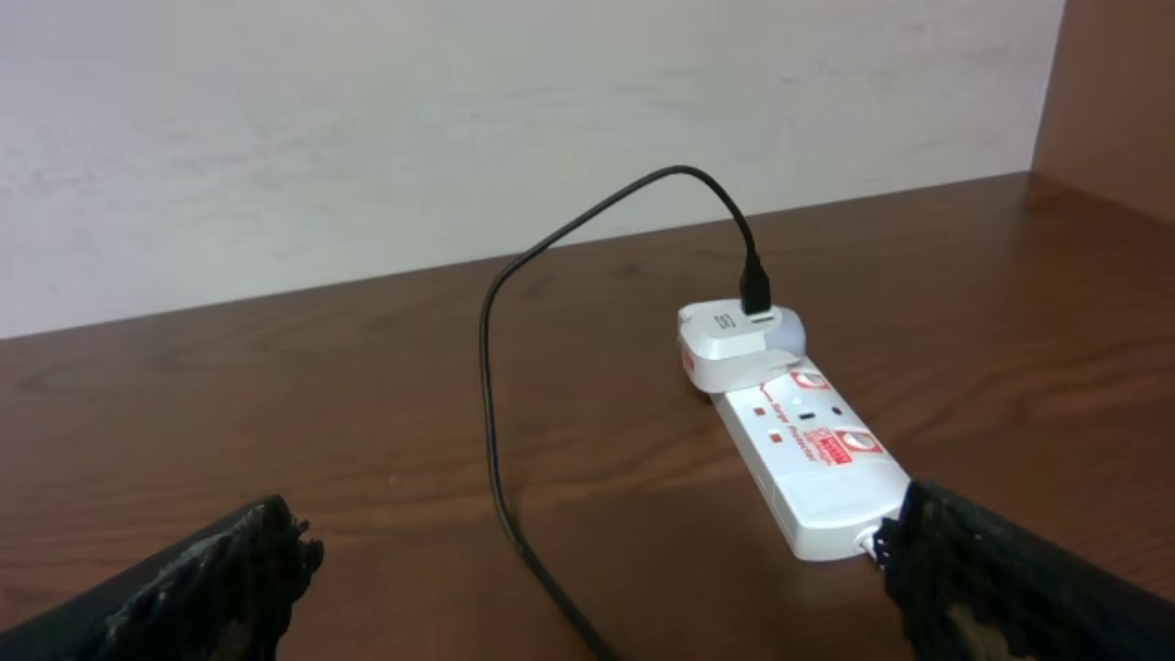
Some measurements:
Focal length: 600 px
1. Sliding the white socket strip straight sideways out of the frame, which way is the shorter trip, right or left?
Right
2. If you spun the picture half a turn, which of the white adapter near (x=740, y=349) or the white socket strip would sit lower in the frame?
The white adapter
